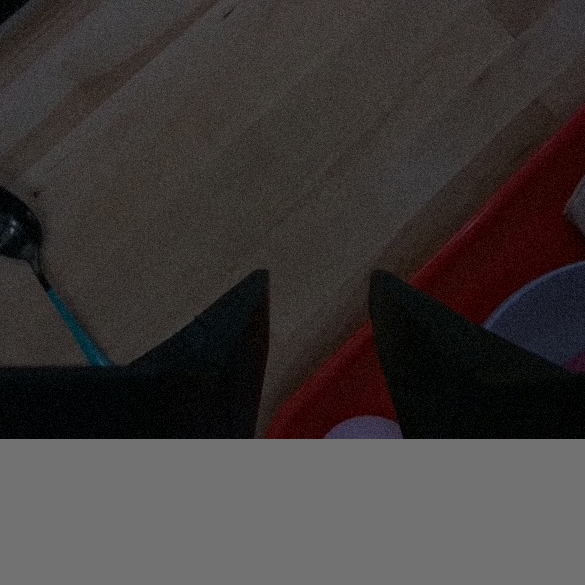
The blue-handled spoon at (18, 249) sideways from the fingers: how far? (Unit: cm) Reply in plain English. Roughly 20.4 centimeters to the left for the blue-handled spoon at (18, 249).
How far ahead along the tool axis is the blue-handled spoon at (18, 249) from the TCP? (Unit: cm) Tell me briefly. Roughly 15.9 centimeters.
